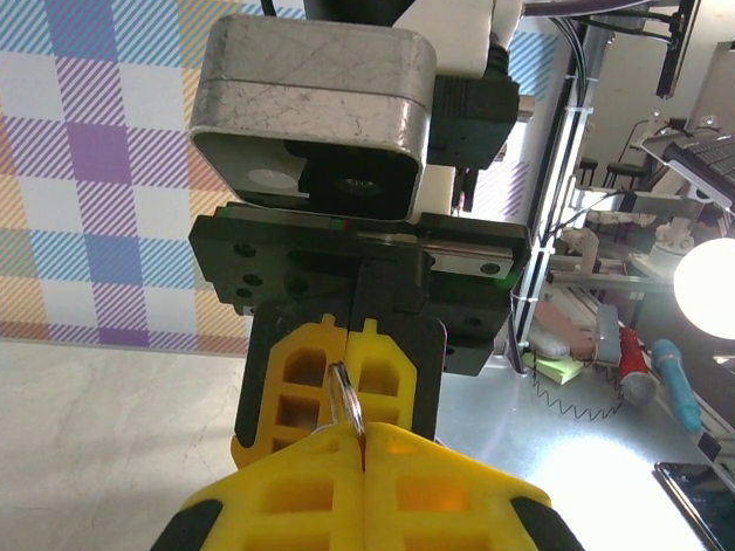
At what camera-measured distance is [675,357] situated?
2.672 feet

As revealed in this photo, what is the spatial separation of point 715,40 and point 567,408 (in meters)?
4.899

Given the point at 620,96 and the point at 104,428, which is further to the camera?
the point at 620,96

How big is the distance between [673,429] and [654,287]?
1.971 feet

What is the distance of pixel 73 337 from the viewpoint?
2.679 feet

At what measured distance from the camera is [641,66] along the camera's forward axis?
3.620 meters

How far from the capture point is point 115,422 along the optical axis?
0.586m

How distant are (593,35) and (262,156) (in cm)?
67.9

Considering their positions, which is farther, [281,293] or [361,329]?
[281,293]

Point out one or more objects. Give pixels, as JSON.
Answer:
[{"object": "keyring", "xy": [343, 397]}]

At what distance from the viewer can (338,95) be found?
7.8 centimetres

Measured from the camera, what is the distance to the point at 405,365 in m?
0.121

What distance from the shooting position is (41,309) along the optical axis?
79.3cm

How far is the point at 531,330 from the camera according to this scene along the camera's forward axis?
0.821 metres

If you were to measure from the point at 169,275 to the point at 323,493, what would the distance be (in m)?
0.778

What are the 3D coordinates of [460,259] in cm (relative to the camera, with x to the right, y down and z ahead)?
(2.9, -0.5, 14.5)

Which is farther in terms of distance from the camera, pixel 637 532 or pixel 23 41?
pixel 23 41

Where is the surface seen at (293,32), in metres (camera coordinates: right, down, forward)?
(-0.013, -0.042, 0.079)
